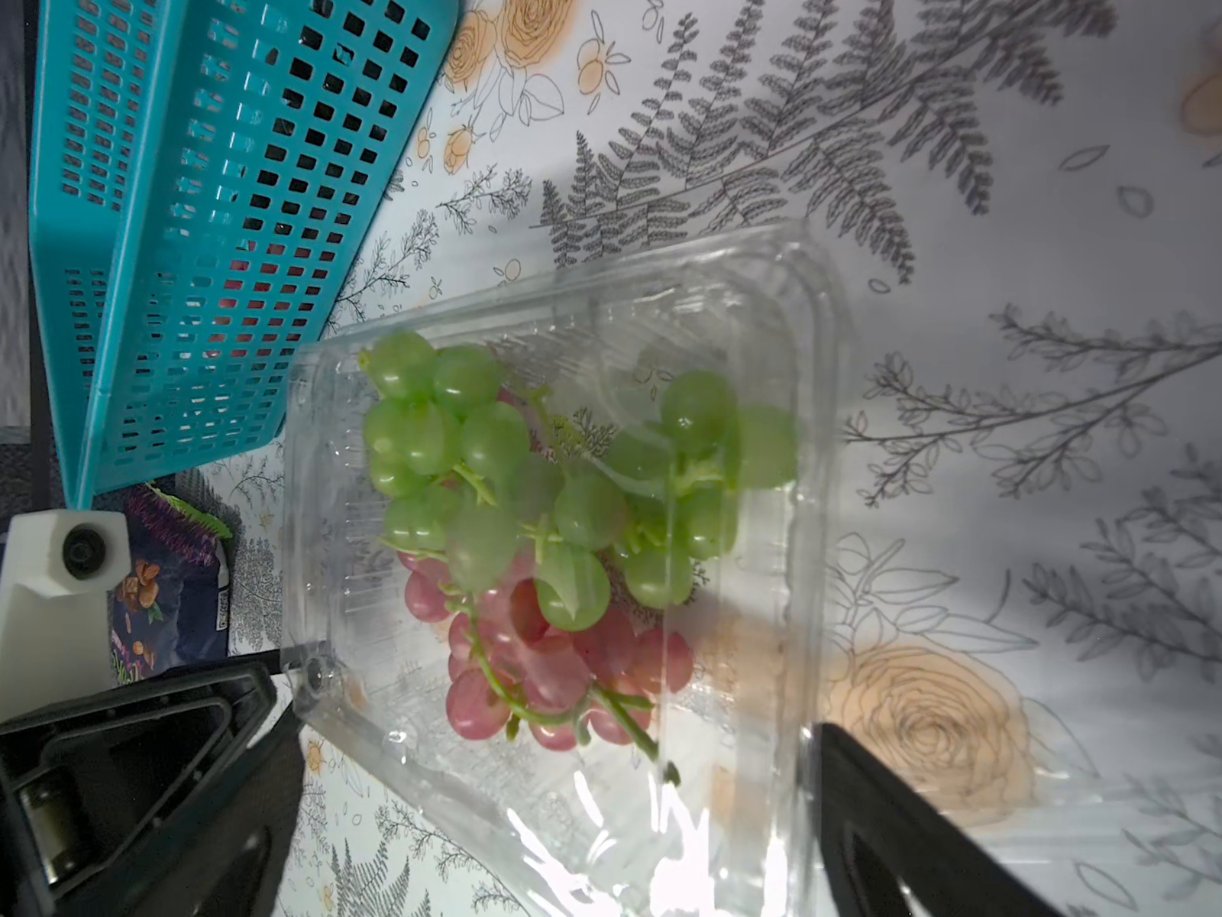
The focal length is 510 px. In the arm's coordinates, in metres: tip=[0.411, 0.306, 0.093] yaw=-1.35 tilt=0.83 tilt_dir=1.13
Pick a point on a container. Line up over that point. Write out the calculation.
Container: pixel (593, 838)
Spot straight below the gripper: (721, 646)
Gap right in the image ~ -0.049 m
Gap up in the image ~ -0.078 m
Image right, in the arm's axes = (cos(yaw), sin(yaw)) = (cos(-1.35), sin(-1.35)) = (0.219, -0.976)
Image up, in the arm's axes = (-sin(yaw), cos(yaw)) = (0.976, 0.219)
Move = gap right * image right + gap up * image up = -0.049 * (0.219, -0.976) + (-0.078) * (0.976, 0.219) = (-0.087, 0.031) m
Goal = tip + move = (0.411, 0.306) + (-0.087, 0.031) = (0.324, 0.337) m
Distance to move = sqrt((-0.087)**2 + 0.031**2) = 0.092 m
Lined up to begin with (within 0.02 m)? 0.092 >= 0.02, so no
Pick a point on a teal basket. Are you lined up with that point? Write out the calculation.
Teal basket: pixel (227, 119)
Spot straight below the gripper: (721, 646)
Gap right in the image ~ -0.151 m
Gap up in the image ~ 0.168 m
Image right, in the arm's axes = (cos(yaw), sin(yaw)) = (cos(-1.35), sin(-1.35)) = (0.219, -0.976)
Image up, in the arm's axes = (-sin(yaw), cos(yaw)) = (0.976, 0.219)
Move = gap right * image right + gap up * image up = -0.151 * (0.219, -0.976) + 0.168 * (0.976, 0.219) = (0.131, 0.184) m
Goal = tip + move = (0.411, 0.306) + (0.131, 0.184) = (0.542, 0.490) m
Distance to move = sqrt(0.131**2 + 0.184**2) = 0.226 m
Lined up (within 0.02 m)? 0.226 >= 0.02, so no
